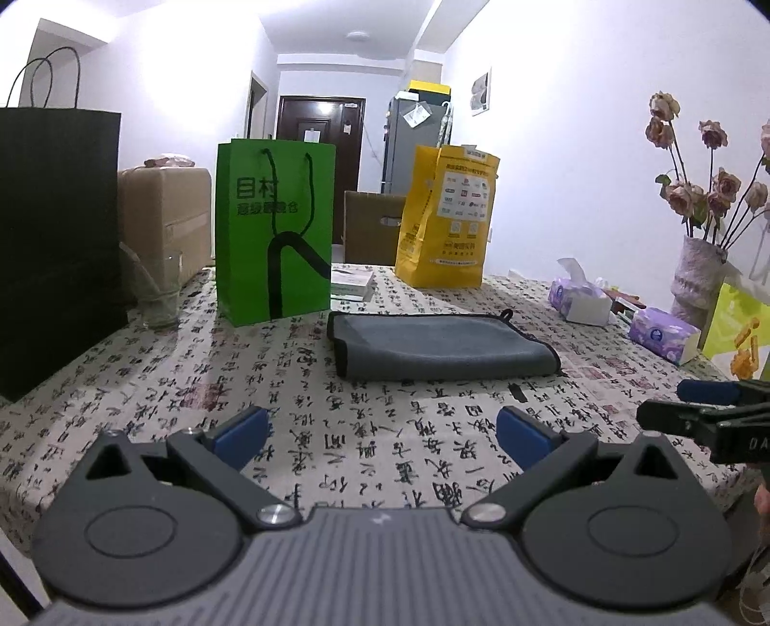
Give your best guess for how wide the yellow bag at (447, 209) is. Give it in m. About 0.194 meters, judging by the image.
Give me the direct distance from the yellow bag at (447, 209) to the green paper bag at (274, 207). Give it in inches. The distance is about 14.4 inches.
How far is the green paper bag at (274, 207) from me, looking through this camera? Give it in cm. The camera is 48.0 centimeters from the green paper bag at (274, 207).
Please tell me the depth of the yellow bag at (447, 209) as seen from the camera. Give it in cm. Roughly 69.9 centimeters.
